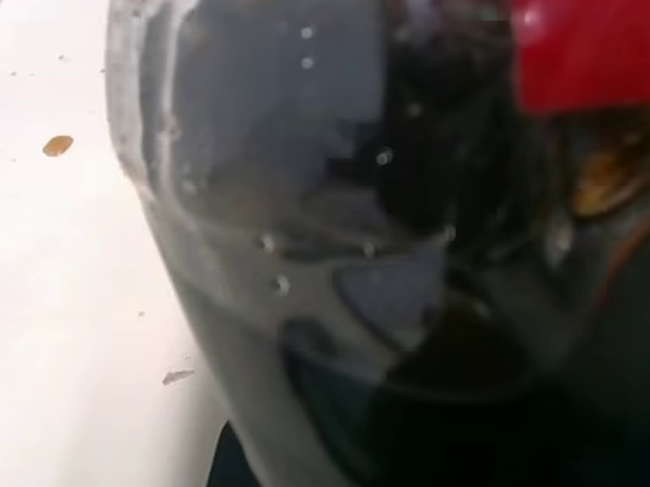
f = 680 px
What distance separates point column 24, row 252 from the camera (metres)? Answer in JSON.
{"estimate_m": 0.187}
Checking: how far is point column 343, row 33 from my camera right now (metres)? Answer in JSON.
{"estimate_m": 0.117}
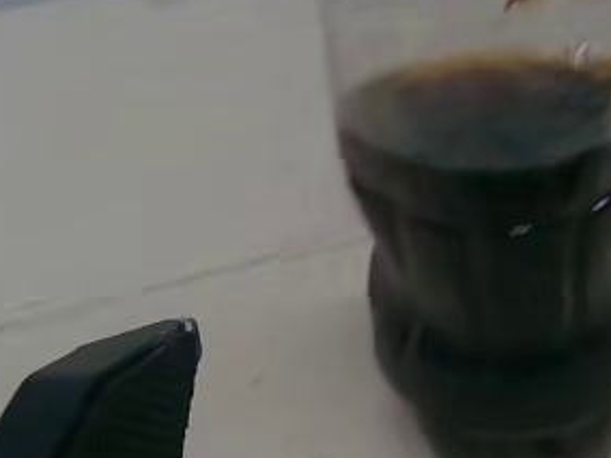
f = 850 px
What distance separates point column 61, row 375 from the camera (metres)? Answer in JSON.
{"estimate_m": 0.080}
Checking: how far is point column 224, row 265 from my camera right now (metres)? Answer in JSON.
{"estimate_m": 0.257}
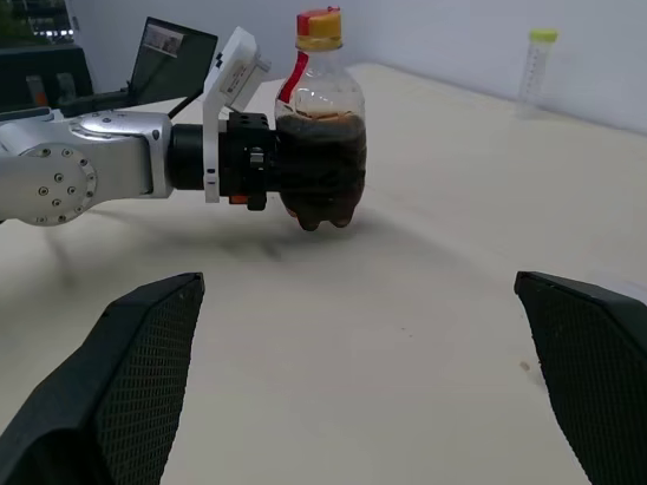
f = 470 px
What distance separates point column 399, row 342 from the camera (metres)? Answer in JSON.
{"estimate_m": 0.283}
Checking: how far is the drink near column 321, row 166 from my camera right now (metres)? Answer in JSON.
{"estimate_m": 0.335}
